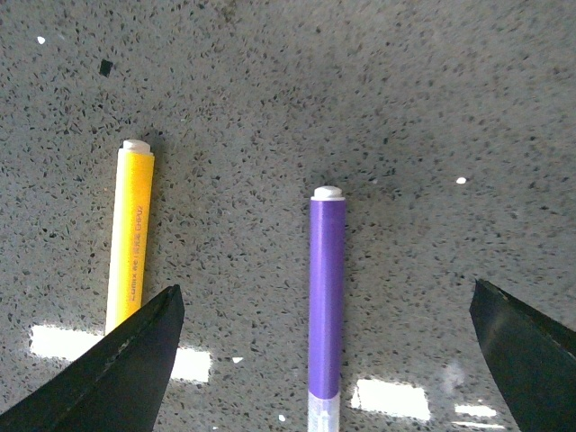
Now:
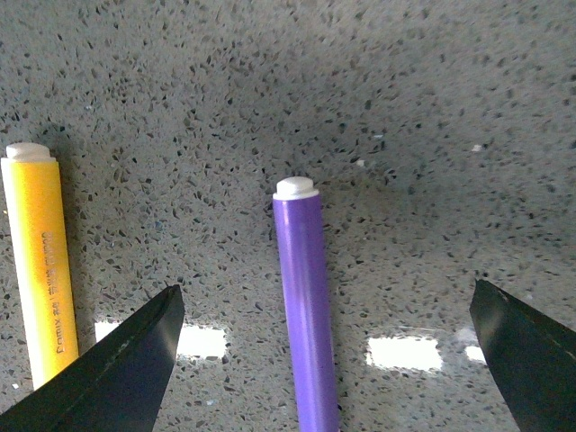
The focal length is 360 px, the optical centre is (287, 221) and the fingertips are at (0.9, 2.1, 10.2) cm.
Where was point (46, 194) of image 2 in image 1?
[142, 178]
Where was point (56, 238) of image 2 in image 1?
[143, 212]
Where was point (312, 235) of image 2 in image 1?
[337, 228]
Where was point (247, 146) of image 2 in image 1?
[295, 160]
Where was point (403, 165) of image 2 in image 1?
[407, 186]
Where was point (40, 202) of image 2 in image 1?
[137, 183]
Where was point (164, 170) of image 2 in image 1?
[230, 171]
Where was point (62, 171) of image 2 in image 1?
[155, 163]
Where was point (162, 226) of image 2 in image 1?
[222, 213]
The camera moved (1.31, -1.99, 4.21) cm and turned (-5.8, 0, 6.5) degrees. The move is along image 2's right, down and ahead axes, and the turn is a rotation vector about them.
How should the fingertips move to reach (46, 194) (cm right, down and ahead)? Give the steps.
Same point in image 1: (142, 178)
Lens distortion: small
With the camera's turn undone = (142, 178) rotated by (5.8, 0, -6.5) degrees = (134, 158)
Disparity in x = 134 - 46 = 88 px
Pixels from centre = 134 - 287 = -153 px
Depth = (focal length * move right - pixels from centre * move ahead) / disparity = (360 * 1.31 - (-153) * 4.21) / 88 = (471.6 - (-644.13)) / 88 = 1115.73 / 88 = 12.7 cm
Right of the camera = (x - centre x) * depth / focal length = (46 - 287) * 12.7 / 360 = -8.5 cm
Down from the camera = (y - centre y) * depth / focal length = (194 - 221) * 12.7 / 360 = -1.0 cm
From the fingertips = (right, down, depth) - fingertips = (-8.5, -1.0, 12.7) - (0.9, 2.1, 10.2) = (-9.4, -3.1, 2.5) cm
Between the fingers? no
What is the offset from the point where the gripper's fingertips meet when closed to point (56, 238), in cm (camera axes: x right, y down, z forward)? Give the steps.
Same point in image 1: (143, 212)
Lens distortion: small
With the camera's turn undone = (143, 212) rotated by (5.8, 0, -6.5) degrees = (140, 192)
Disparity in x = 140 - 56 = 84 px
Pixels from centre = 140 - 287 = -147 px
Depth = (focal length * move right - pixels from centre * move ahead) / disparity = (360 * 1.31 - (-147) * 4.21) / 84 = (471.6 - (-618.87)) / 84 = 1090.47 / 84 = 13.0 cm
Right of the camera ≈ -8.5 cm
Down from the camera ≈ 0.6 cm
From the fingertips = (right, down, depth) - fingertips = (-8.5, 0.6, 13.0) - (0.9, 2.1, 10.2) = (-9.4, -1.5, 2.8) cm
Between the fingers? no
